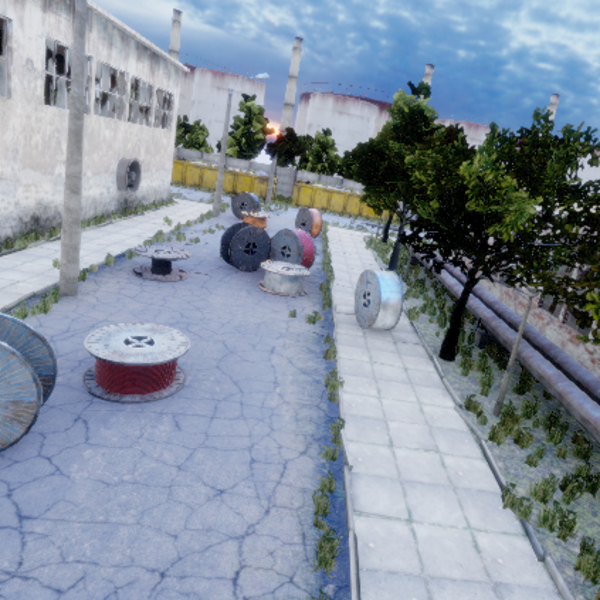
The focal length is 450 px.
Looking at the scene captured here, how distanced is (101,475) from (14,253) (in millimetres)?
13361

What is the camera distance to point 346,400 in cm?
1085

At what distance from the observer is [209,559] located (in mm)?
6336

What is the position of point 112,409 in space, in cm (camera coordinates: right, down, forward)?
(-356, 208, 926)

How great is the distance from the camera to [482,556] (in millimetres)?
6918

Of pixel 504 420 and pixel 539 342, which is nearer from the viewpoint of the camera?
pixel 504 420

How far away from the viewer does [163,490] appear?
7417 millimetres

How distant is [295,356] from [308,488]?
5184 millimetres

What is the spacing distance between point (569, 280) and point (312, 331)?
9.76m

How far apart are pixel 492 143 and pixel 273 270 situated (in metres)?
9.44

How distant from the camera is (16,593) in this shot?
5.63 metres

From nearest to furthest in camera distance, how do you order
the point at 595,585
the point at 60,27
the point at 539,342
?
the point at 595,585
the point at 539,342
the point at 60,27

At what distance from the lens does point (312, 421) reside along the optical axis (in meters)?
9.79

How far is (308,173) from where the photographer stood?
55758 millimetres

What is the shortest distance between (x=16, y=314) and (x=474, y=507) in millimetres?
11666

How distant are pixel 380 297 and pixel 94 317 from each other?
8478mm

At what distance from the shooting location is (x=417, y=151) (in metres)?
12.7

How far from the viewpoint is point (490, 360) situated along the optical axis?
48.3 ft

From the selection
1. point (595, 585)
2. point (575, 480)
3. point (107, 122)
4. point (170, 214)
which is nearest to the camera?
point (595, 585)

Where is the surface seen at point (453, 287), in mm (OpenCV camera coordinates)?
(6752, -591, 19277)

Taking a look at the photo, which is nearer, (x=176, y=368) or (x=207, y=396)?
(x=207, y=396)

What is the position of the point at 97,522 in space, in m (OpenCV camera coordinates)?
(-2.74, 3.04, 6.69)

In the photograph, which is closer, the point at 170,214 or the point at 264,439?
the point at 264,439
